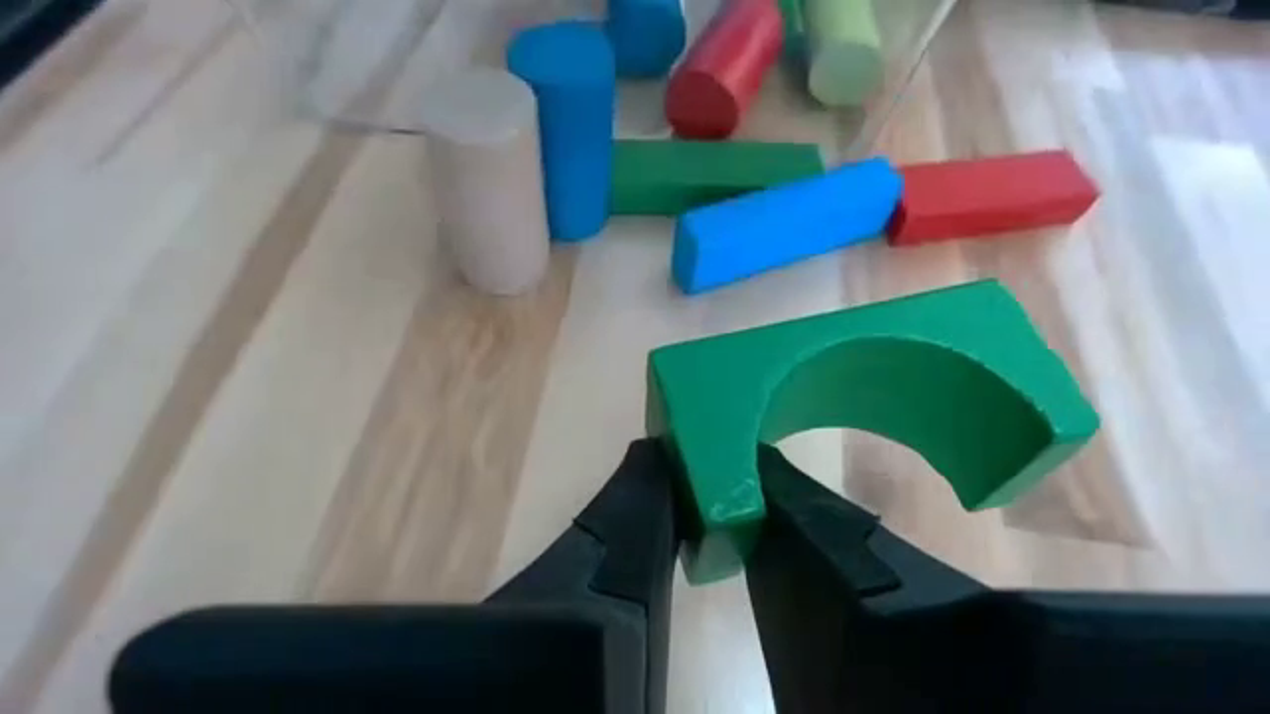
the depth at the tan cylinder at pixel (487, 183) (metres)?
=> 0.168 metres.
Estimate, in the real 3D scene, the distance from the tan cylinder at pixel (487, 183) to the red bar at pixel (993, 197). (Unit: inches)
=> 6.6 inches.
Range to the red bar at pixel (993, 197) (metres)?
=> 0.220 metres.
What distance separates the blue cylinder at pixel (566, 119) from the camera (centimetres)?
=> 17.7 centimetres.
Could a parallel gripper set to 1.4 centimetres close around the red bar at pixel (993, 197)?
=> No.
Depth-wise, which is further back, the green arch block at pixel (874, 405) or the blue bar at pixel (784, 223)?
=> The blue bar.
